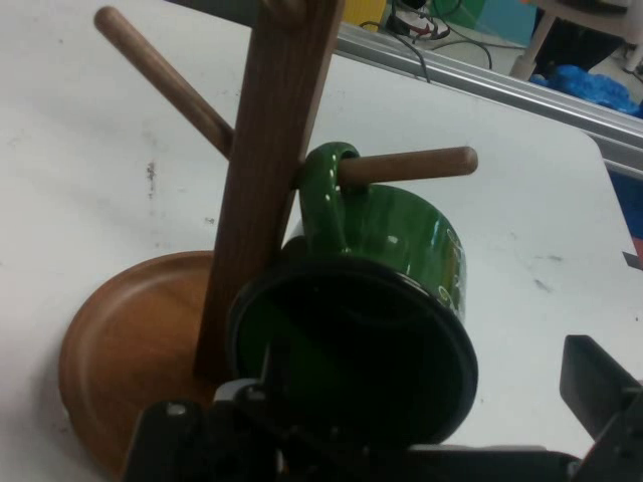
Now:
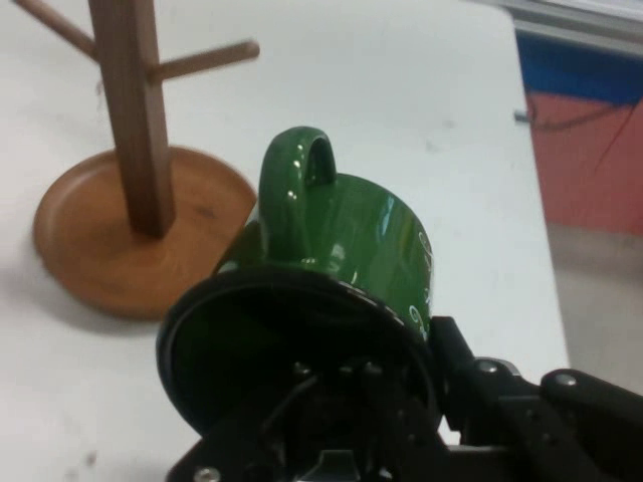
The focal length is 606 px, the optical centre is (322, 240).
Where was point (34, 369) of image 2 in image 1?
out of view
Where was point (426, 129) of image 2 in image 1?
[530, 262]
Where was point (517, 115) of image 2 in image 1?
[629, 260]
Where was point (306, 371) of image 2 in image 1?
moved
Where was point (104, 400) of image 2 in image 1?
out of view
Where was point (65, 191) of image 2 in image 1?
[108, 307]
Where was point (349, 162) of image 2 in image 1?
hidden
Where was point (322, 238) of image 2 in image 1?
moved
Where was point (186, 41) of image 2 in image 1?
hidden
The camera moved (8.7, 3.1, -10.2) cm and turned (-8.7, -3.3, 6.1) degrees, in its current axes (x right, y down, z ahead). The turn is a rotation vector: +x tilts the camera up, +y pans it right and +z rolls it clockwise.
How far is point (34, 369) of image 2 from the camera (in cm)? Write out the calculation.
In image 1: out of view, so can't triangulate
Estimated depth ~ 35.9 cm
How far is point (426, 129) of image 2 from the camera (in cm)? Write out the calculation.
In image 1: (530, 262)
Lens distortion: small
With the camera's turn undone = (530, 262) rotated by (8.7, 3.3, -6.1) degrees = (568, 144)
Parallax in x = 568 - 426 = 142 px
Pixels from centre = 568 - 322 = 246 px
Depth = (focal length * move right - pixels from centre * move ahead) / parallax = (606 * 8.7 - 246 * (-10.2)) / 142 = (5272.2 - (-2509.2)) / 142 = 7781.4 / 142 = 54.8 cm
